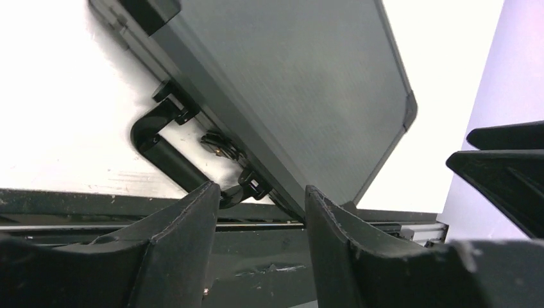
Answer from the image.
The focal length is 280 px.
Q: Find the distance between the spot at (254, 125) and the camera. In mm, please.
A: 218
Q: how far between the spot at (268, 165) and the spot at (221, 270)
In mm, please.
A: 185
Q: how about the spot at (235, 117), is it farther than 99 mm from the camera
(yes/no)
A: yes
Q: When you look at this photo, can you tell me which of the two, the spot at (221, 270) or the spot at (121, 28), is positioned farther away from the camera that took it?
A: spot at (221, 270)
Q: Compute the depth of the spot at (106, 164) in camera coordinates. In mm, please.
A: 251
